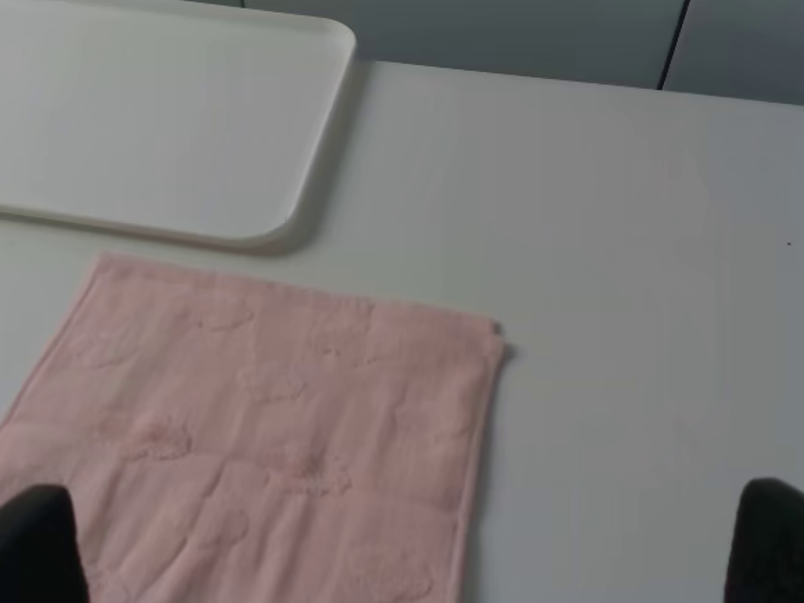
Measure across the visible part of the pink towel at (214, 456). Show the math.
True size ≈ 23.1 cm
Endpoints: (5, 422), (471, 498)
Size in pixels = √((471 − 5)² + (498 − 422)²) = 472 px
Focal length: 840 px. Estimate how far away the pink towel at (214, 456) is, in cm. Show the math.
Distance = focal length × true size ÷ size in pixels = 840 × 23.1 ÷ 472 = 41.1 cm
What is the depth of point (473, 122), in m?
0.59
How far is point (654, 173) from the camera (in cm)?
56.0
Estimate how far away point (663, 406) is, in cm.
44.3
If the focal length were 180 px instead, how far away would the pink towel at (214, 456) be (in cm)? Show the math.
Distance = focal length × true size ÷ size in pixels = 180 × 23.1 ÷ 472 = 8.8 cm
